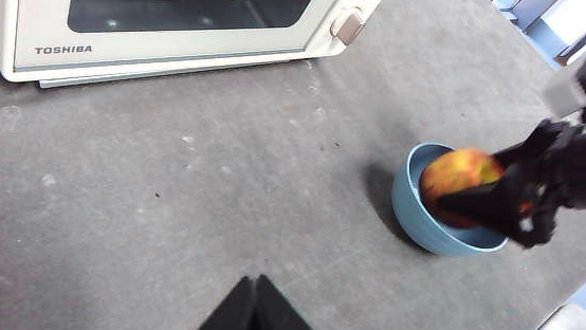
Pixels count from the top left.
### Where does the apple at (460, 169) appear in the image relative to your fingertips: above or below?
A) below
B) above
B

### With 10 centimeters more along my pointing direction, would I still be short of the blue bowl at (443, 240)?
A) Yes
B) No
A

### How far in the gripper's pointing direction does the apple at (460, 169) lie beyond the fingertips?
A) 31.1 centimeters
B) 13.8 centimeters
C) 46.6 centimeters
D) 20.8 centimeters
A

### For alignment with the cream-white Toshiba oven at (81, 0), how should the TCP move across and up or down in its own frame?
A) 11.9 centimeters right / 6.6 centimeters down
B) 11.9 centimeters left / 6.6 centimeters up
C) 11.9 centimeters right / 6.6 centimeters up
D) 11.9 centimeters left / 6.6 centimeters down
B

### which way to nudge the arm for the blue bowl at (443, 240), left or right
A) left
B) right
B

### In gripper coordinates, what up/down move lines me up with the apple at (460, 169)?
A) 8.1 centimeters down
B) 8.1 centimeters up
A

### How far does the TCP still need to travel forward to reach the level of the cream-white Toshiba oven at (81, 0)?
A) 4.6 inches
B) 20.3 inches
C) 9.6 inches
C

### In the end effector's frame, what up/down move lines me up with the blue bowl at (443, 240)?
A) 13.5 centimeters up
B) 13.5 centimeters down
B

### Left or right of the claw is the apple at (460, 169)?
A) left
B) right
B

